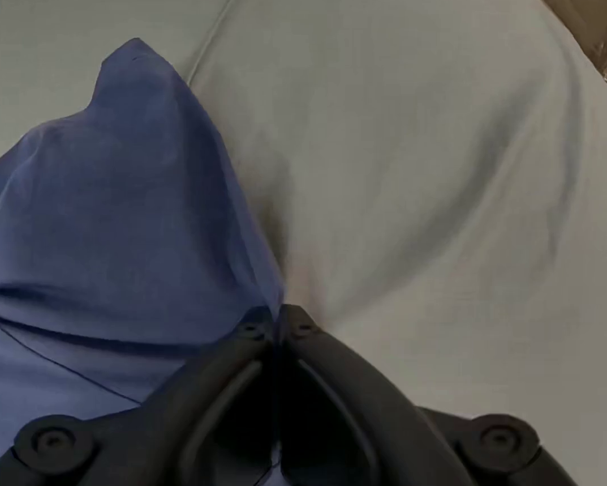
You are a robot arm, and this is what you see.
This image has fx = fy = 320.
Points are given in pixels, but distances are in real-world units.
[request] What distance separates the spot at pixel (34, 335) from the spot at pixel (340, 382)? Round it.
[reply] It's about 13 cm.
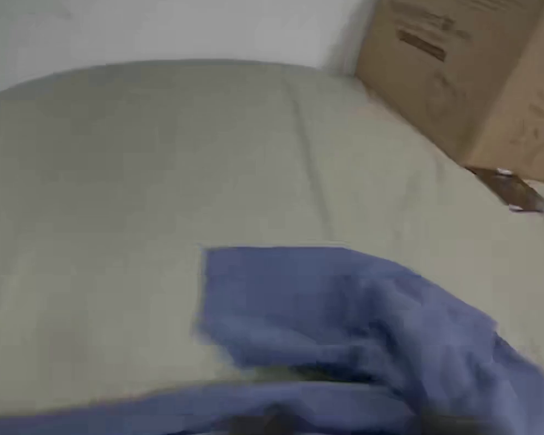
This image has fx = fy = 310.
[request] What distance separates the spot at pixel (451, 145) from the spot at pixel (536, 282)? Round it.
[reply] It's about 41 cm.
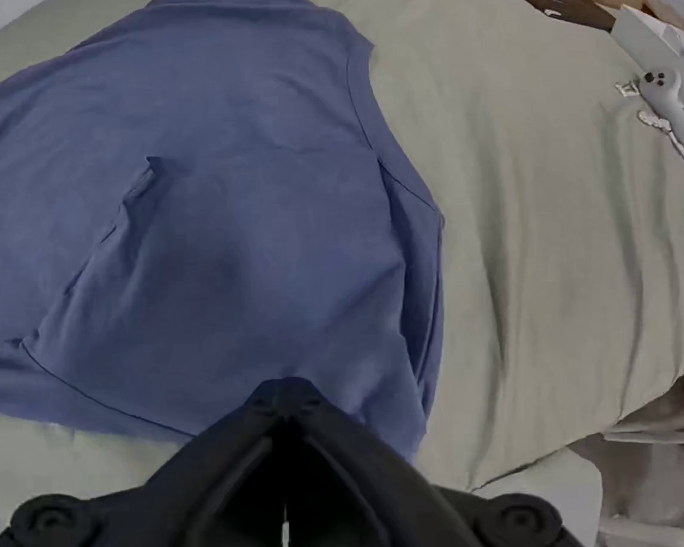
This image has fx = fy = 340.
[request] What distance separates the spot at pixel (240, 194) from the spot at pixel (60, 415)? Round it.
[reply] It's about 17 cm.
